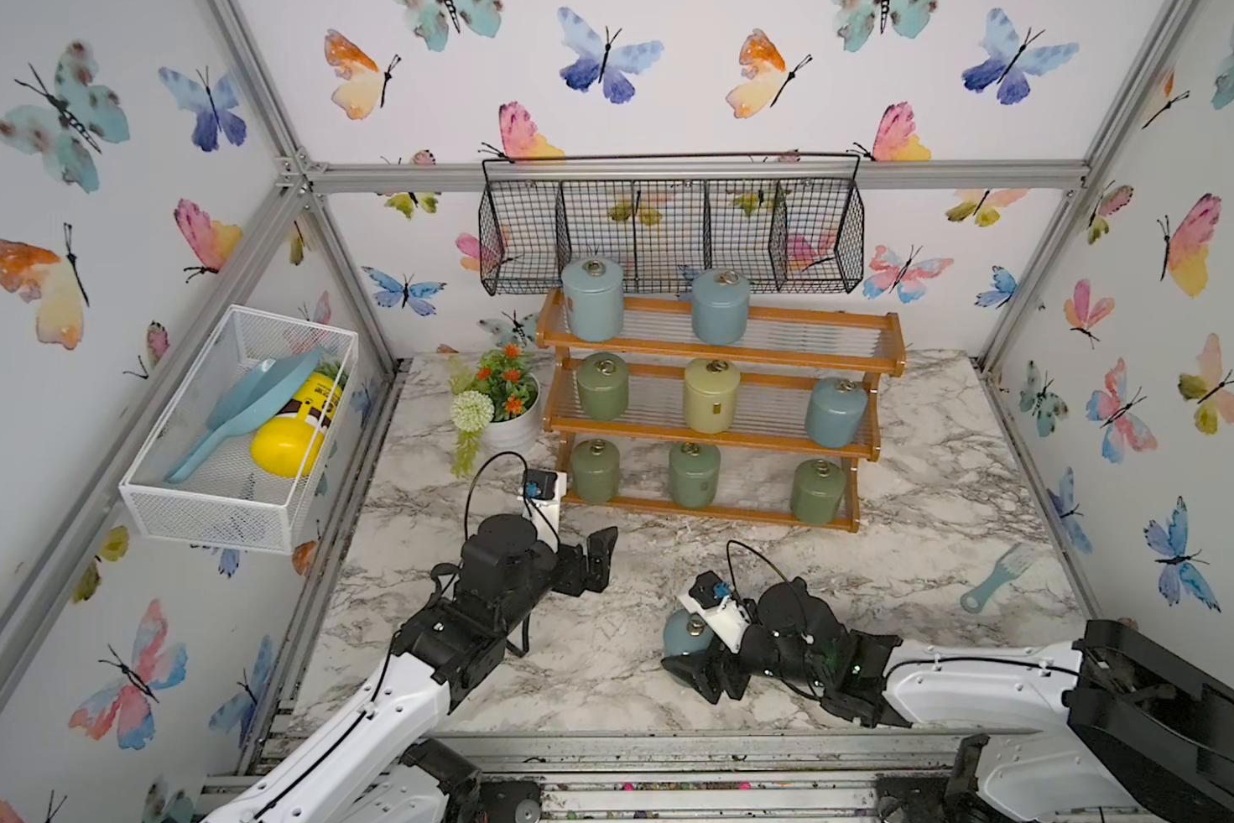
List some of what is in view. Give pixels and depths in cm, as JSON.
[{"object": "yellow canister", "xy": [710, 383], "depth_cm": 88.1}, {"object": "teal dustpan scoop", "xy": [260, 393], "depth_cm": 69.1}, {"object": "wooden three-tier shelf", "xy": [773, 425], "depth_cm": 96.9}, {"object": "white pot with flowers", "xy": [499, 414], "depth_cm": 101.1}, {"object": "yellow bottle", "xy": [289, 444], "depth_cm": 70.8}]
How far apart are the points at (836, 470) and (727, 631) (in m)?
0.360
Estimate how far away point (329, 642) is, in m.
0.893
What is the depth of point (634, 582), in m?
0.952
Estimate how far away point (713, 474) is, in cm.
96.2
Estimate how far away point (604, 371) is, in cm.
89.4
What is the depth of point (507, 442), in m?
1.053
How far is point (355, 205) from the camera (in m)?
1.010
